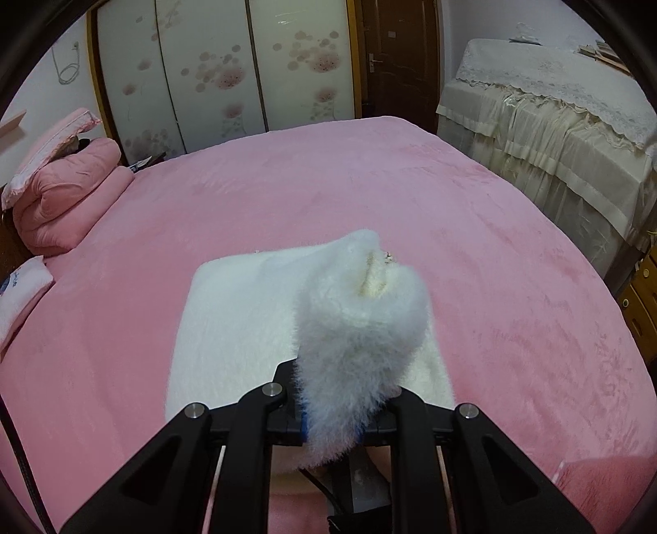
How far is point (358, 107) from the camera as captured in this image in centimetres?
164.2

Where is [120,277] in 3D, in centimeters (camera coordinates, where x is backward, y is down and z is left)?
(-45.1, -0.6, 48.6)

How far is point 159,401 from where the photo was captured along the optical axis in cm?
25.2

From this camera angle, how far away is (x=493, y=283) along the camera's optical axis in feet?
1.114

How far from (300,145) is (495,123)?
0.994 meters

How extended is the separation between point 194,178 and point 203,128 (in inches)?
47.24

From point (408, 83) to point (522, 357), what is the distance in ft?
9.292

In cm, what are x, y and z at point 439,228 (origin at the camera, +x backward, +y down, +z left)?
(-44.5, -9.8, -21.3)

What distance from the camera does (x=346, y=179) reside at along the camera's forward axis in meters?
0.622

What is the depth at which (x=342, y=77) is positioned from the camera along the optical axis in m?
1.471

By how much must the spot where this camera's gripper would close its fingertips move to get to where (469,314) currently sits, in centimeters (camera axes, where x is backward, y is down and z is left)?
(-17.8, 1.2, -19.4)

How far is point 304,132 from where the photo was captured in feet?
3.394

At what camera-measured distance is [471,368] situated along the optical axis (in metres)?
0.256

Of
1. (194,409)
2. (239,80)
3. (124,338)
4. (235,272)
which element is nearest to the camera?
(194,409)

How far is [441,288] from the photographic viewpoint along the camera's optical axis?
0.346 m

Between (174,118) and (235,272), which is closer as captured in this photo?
(235,272)

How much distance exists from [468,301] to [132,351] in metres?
0.520

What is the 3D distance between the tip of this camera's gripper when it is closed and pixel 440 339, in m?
0.216

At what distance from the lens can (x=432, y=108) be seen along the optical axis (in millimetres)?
2180

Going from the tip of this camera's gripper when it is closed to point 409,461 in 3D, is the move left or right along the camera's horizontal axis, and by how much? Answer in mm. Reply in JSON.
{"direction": "right", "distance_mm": 21}

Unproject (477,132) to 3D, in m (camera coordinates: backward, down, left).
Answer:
(-1.070, -0.821, -0.835)

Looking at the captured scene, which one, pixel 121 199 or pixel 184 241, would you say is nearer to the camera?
pixel 184 241

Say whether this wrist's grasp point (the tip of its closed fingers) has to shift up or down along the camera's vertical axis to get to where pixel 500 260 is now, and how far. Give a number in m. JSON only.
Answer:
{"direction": "up", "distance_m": 0.068}

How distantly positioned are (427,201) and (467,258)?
0.195 metres

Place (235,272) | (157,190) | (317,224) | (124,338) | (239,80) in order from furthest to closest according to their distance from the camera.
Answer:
(239,80)
(157,190)
(317,224)
(124,338)
(235,272)

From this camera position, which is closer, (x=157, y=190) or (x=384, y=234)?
(x=384, y=234)

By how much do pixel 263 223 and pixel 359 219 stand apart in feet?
0.647
